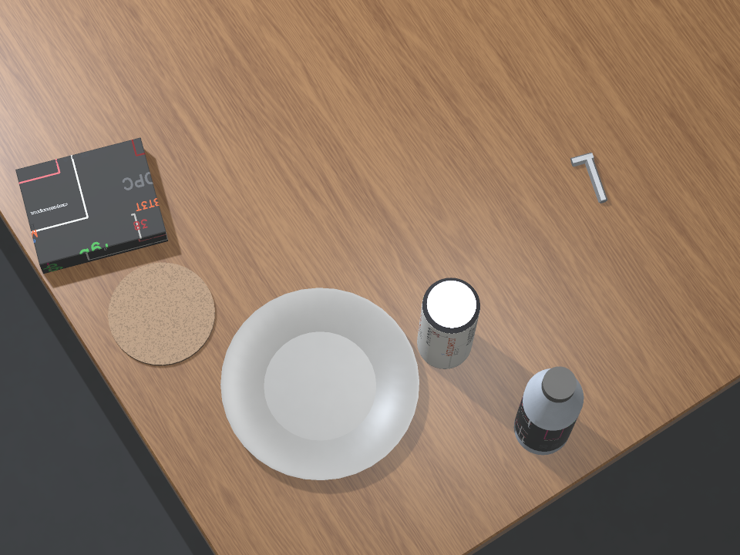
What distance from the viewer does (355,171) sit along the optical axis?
85.47 inches

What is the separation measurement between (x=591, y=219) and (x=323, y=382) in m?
0.313

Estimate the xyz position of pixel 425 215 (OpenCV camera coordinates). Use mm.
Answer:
(55, -61, 2158)

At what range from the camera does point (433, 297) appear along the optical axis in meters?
1.993

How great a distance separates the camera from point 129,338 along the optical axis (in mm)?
2112

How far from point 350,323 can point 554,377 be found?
0.848 feet

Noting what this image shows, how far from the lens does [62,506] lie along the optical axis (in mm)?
3023

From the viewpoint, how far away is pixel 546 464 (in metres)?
2.086

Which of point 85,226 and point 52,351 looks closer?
point 85,226

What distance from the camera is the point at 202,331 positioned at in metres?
2.115

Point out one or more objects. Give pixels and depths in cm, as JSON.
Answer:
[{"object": "bottle", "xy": [548, 411], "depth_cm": 196.0}, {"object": "hex key", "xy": [592, 174], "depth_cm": 216.5}]

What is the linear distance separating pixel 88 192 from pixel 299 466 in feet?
1.112

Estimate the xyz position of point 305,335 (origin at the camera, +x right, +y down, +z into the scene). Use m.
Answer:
(-0.062, 0.056, 2.115)

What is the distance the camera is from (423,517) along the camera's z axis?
2068 mm

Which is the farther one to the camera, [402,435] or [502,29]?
[502,29]

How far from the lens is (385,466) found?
208.2 cm

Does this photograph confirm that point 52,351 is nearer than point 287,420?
No

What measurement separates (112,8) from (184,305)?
325 mm
